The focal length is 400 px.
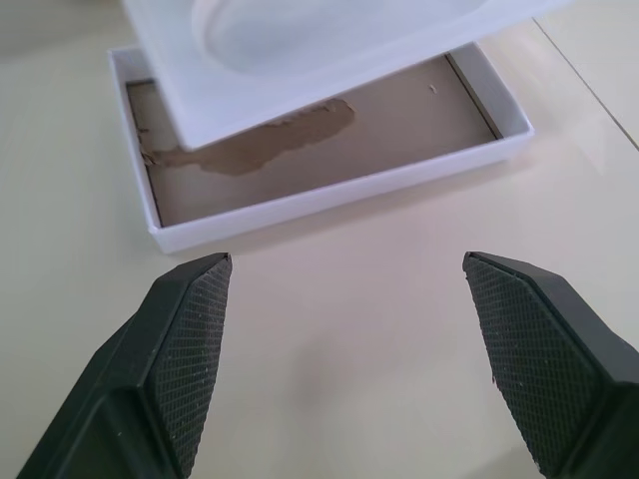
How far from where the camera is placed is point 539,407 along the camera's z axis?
0.226 ft

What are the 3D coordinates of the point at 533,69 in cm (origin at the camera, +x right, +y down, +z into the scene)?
(13.3, -10.3, 23.6)

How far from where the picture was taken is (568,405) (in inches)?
2.43

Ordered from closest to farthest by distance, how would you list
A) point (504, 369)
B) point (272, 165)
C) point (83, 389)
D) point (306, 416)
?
point (83, 389), point (504, 369), point (306, 416), point (272, 165)

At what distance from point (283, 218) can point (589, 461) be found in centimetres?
13.3

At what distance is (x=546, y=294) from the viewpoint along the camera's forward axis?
71 mm

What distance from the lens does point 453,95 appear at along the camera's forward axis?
0.711 feet

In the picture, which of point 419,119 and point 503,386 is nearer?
point 503,386

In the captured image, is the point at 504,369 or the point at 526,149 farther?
the point at 526,149

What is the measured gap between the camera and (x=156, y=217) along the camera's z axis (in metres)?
0.163

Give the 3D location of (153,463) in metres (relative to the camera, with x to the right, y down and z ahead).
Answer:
(-0.025, 0.035, 0.060)

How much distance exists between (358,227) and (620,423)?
12.6 cm

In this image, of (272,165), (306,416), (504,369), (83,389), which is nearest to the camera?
(83,389)

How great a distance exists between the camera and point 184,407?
0.219ft

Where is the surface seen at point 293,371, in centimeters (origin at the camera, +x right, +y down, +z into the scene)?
(-0.7, 4.6, 13.7)

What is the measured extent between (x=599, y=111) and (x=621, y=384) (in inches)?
9.14

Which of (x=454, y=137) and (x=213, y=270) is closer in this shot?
(x=213, y=270)

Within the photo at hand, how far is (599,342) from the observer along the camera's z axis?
61 millimetres

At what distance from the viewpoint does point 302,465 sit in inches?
4.88

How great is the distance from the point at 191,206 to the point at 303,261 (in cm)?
5.5

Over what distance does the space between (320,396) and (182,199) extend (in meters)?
0.101

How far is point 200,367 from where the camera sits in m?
0.073

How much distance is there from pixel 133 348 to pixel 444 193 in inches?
6.35
